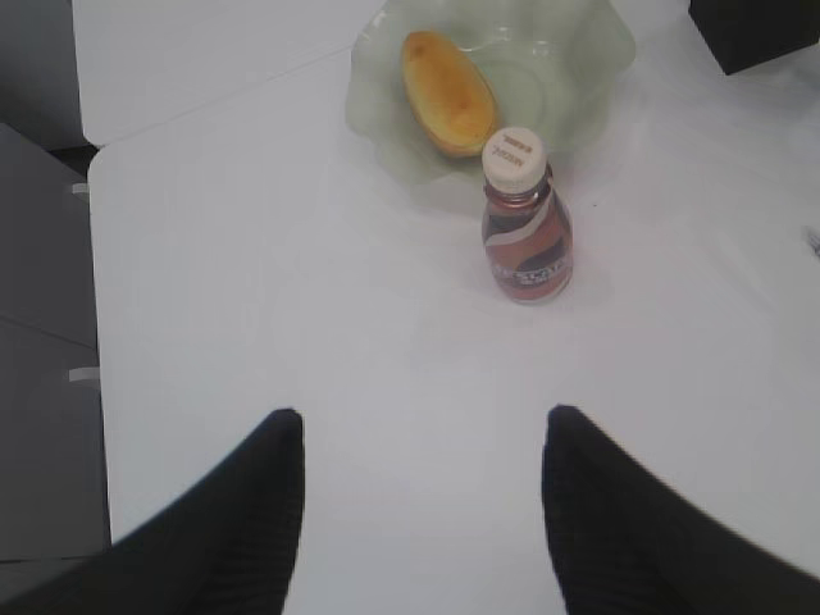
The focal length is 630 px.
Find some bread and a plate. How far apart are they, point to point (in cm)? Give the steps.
Bread: pixel (451, 99), depth ≈ 46.7 cm
Plate: pixel (551, 57), depth ≈ 52.7 cm
Gap across the image ≈ 10.1 cm
Depth gap = 52.7 − 46.7 = 6.0 cm
Total distance = √(gap across the image² + depth gap²) = √(10.1² + 6.0²) = 11.7 cm
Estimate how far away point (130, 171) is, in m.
0.606
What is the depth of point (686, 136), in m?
0.479
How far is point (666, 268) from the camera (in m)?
0.448
